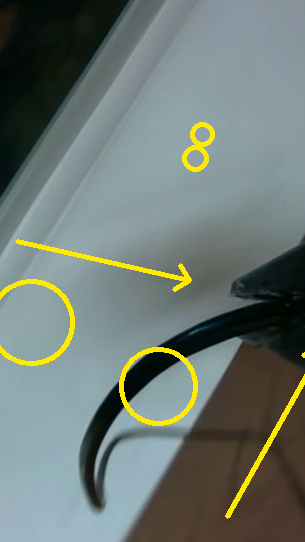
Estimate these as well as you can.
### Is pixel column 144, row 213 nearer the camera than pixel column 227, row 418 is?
Yes.

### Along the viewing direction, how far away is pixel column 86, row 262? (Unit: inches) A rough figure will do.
Around 14 inches.

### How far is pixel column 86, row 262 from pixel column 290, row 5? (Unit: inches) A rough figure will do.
Around 14 inches.

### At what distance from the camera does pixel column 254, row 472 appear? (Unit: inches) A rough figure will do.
Around 19 inches.

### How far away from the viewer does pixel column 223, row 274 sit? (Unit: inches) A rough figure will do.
Around 19 inches.

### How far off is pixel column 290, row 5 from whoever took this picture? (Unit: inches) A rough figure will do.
Around 18 inches.

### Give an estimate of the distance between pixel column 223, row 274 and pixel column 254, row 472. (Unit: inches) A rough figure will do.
Around 10 inches.

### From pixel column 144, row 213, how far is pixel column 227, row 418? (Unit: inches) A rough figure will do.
Around 12 inches.

